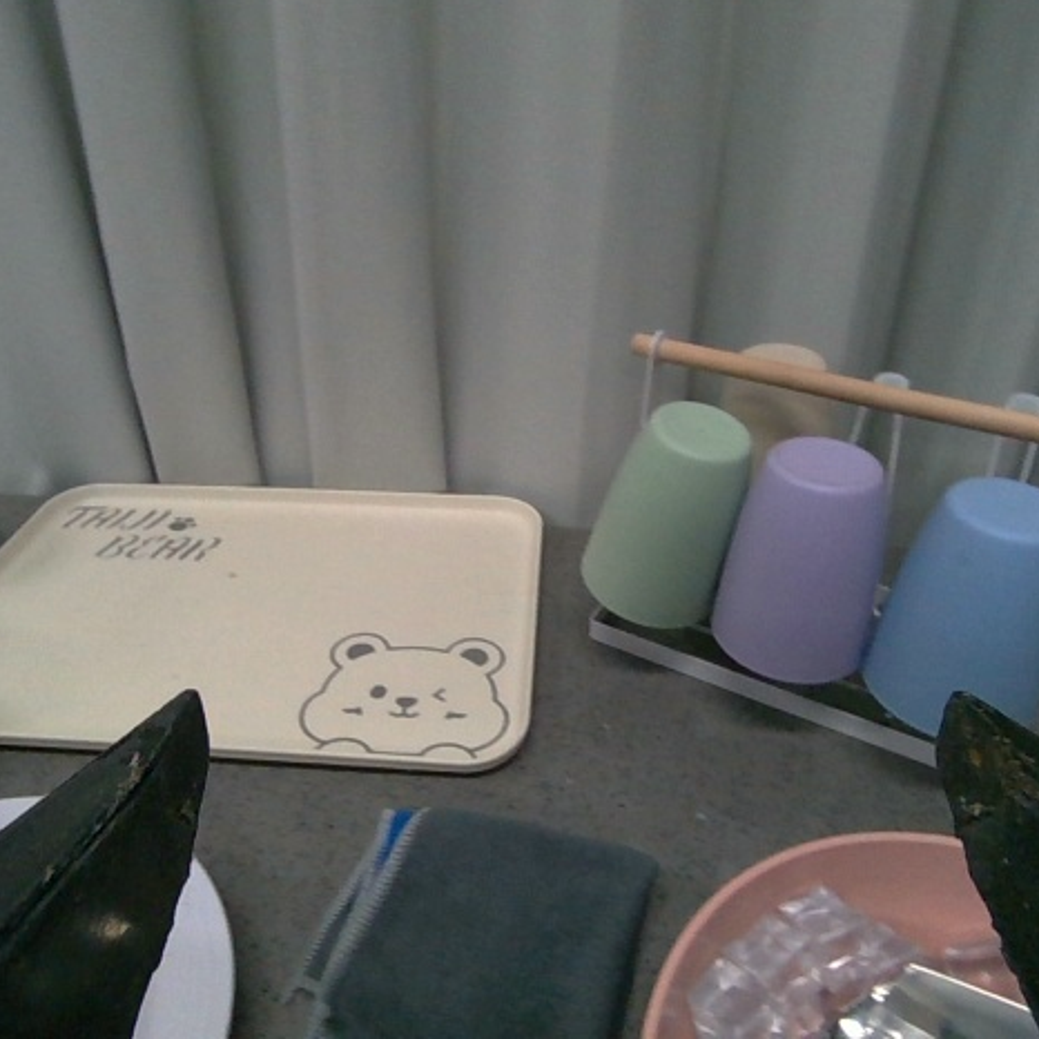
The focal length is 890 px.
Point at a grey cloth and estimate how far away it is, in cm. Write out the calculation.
Pixel: (478, 926)
Edges: (324, 924), (641, 924)
Size in pixels = 641 - 324 = 317 px
True size ≈ 13.6 cm
Distance = focal length · true size / size in pixels = 890 · 13.6 / 317 = 38.2 cm
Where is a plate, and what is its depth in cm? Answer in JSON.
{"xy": [192, 988], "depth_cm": 34.6}
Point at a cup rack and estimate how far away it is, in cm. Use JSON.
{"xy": [841, 705], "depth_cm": 48.1}
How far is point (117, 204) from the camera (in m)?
0.56
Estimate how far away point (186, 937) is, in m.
0.36
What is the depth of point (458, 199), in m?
0.58
